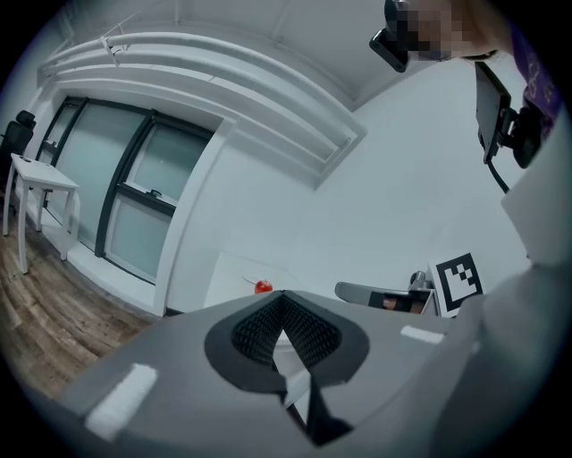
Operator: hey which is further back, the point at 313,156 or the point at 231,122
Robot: point at 313,156
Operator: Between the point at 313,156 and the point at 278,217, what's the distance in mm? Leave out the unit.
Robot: 727
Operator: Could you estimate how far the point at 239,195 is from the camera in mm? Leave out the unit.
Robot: 1044
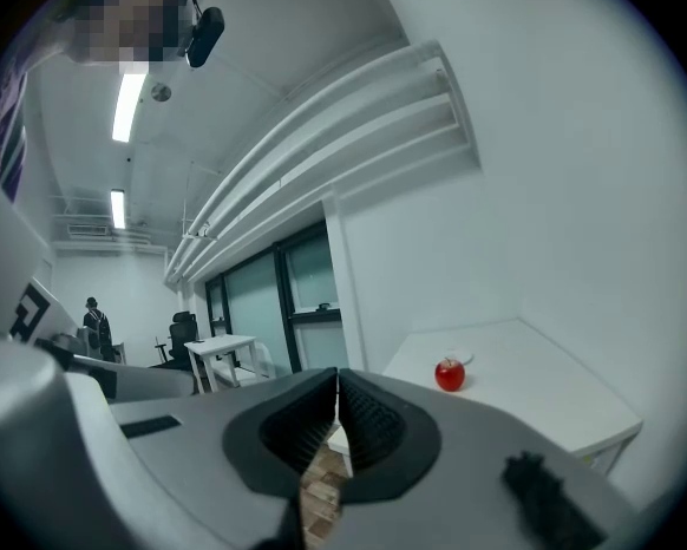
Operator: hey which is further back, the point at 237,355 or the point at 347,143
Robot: point at 237,355
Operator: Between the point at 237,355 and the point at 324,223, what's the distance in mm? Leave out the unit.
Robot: 2805
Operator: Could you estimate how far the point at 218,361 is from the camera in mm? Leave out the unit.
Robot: 3041
